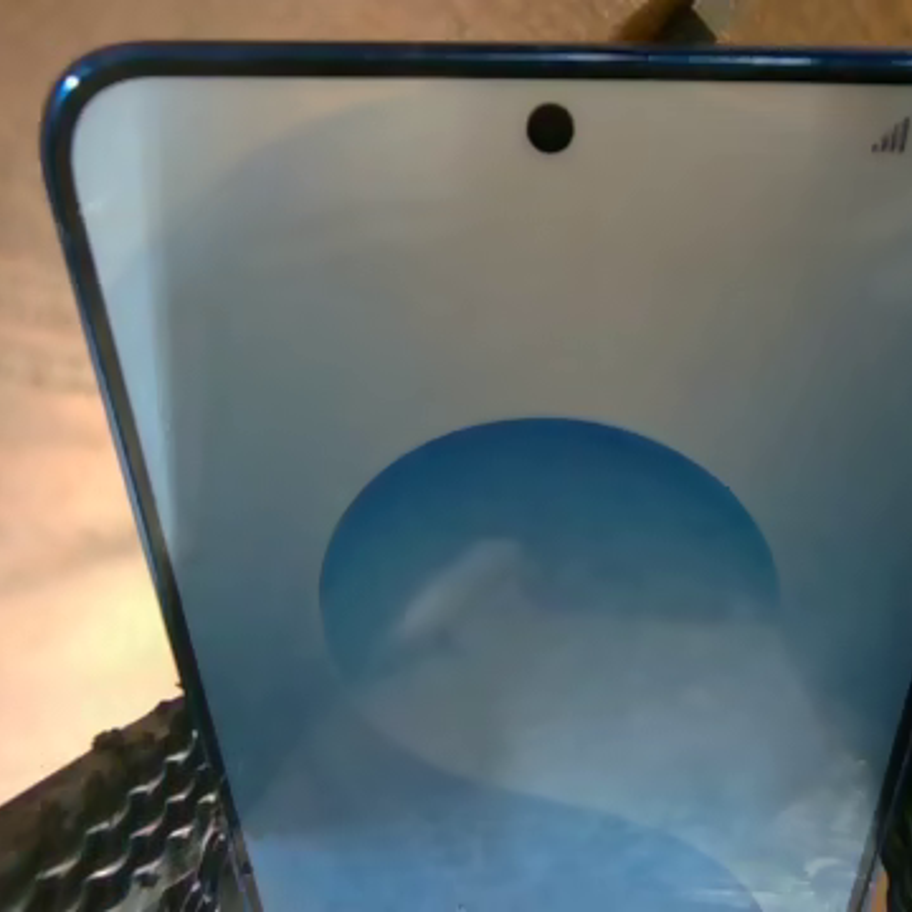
How far is the phone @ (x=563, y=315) from the fingertips, broken down into sideways, up-down and forward-back?
(1) right by 0.1 cm, then up by 5.4 cm, then back by 0.8 cm (2) right by 0.1 cm, then down by 5.4 cm, then back by 0.8 cm
(1) right by 0.1 cm, then up by 5.4 cm, then back by 0.8 cm
